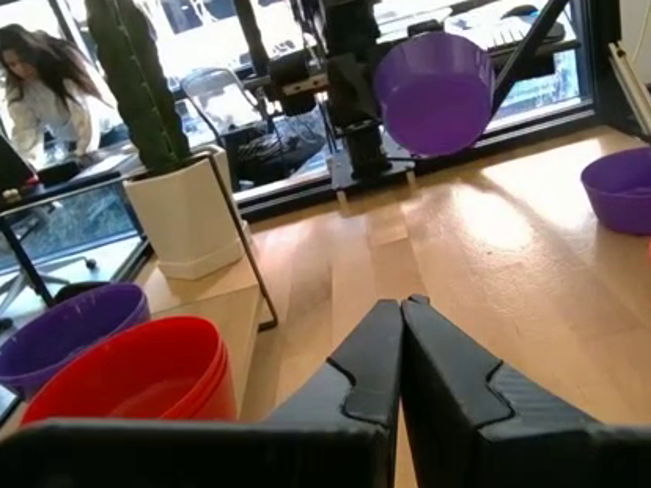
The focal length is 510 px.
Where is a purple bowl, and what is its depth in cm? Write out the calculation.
Location: (434, 77)
Edges: (434, 32), (434, 155)
Span in the image = 155 - 32 = 123 px
Actual span ≈ 11.5 cm
Depth = focal length * actual span / span in the image = 510 * 11.5 / 123 = 47.7 cm
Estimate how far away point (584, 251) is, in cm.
47.6
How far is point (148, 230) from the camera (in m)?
0.640
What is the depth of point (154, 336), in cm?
34.3
